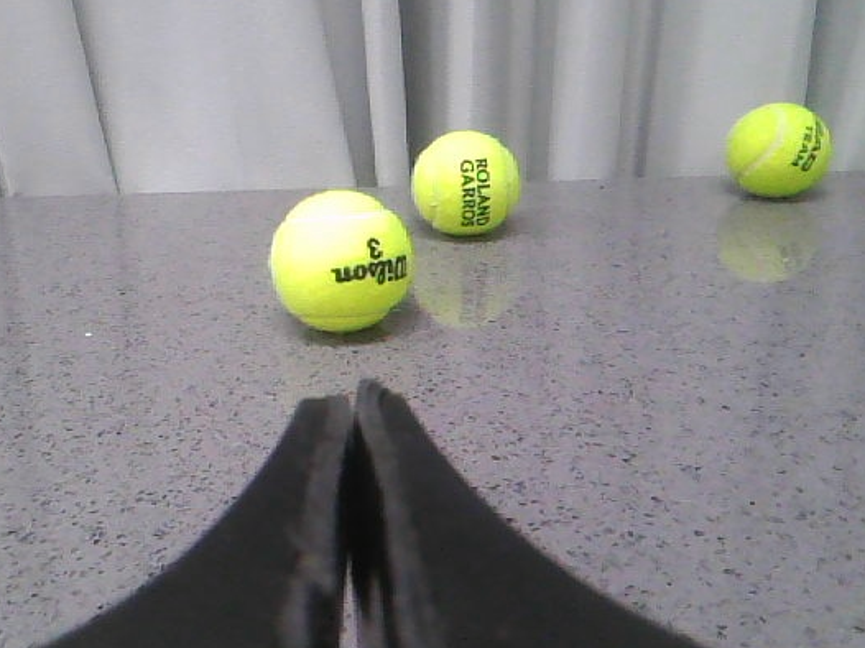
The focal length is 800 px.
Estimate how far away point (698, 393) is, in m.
0.326
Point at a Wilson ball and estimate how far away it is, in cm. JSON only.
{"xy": [341, 259], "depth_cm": 36.2}
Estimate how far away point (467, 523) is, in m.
0.081
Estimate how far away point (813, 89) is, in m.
0.634
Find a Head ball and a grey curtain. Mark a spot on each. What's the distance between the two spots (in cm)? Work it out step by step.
Head ball: at (777, 150), depth ~ 54.0 cm
Grey curtain: at (203, 37), depth ~ 62.7 cm
Offset in the image plane ~ 41.0 cm
Depth offset = 62.7 - 54.0 = 8.7 cm
Straight-line distance = sqrt(offset in the image plane**2 + depth offset**2) = sqrt(41.0**2 + 8.7**2) = 41.9 cm
